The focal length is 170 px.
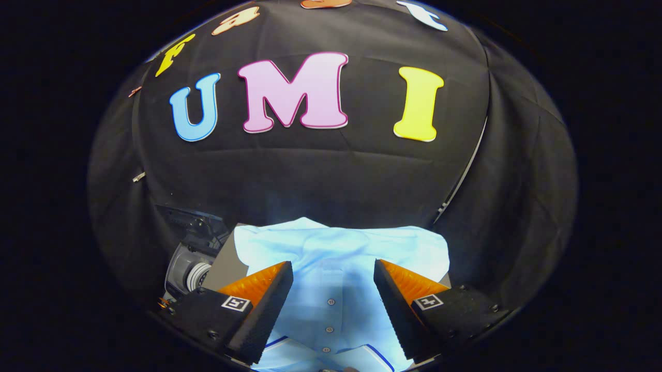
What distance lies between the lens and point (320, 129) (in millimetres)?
503

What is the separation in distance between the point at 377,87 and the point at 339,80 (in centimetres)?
11.5

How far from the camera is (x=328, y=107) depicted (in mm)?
454

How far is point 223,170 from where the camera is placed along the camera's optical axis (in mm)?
602

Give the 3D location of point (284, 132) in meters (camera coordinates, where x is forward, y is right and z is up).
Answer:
(0.512, -0.168, 0.232)

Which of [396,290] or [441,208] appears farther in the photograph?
[441,208]

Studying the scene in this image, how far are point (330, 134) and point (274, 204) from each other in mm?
422

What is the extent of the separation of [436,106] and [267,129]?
57.3 cm

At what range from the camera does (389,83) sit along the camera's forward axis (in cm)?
38.7

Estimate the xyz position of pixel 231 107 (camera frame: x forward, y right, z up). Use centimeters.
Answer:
(43.8, -36.2, 34.5)

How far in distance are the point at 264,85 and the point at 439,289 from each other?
640 millimetres

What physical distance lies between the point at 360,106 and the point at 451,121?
12.90 inches

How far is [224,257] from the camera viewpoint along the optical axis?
0.224 metres

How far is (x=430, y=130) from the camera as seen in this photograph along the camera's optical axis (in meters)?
0.471

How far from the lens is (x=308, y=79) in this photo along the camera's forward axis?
39.2 centimetres

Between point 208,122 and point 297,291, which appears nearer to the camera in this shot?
point 297,291

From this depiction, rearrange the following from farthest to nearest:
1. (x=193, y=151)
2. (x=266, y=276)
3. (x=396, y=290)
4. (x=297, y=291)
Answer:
1. (x=193, y=151)
2. (x=297, y=291)
3. (x=266, y=276)
4. (x=396, y=290)

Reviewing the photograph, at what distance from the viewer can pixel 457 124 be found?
43.8 cm

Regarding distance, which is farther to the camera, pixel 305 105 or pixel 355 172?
pixel 355 172

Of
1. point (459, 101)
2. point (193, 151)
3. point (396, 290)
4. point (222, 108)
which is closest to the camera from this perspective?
point (396, 290)

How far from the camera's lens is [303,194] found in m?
0.668

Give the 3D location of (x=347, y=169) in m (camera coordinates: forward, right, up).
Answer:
(0.593, 0.042, 0.095)

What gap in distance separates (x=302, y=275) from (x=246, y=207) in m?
0.669
